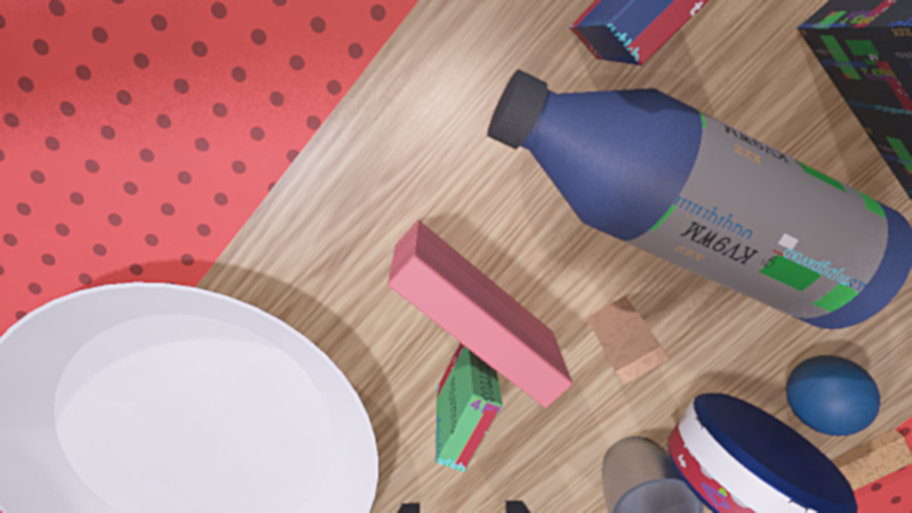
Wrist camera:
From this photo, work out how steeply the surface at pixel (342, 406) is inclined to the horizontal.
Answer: 41 degrees
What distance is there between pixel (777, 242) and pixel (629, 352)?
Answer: 0.08 metres
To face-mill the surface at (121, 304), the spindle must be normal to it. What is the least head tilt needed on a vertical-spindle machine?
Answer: 41 degrees
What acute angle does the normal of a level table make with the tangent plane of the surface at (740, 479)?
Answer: 42 degrees
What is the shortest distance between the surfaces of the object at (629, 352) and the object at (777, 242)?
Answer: 0.03 metres
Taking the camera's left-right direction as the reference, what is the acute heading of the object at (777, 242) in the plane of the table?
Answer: 25 degrees
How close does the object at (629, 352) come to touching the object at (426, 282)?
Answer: 0.02 metres
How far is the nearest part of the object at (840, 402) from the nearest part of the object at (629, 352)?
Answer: 0.09 metres
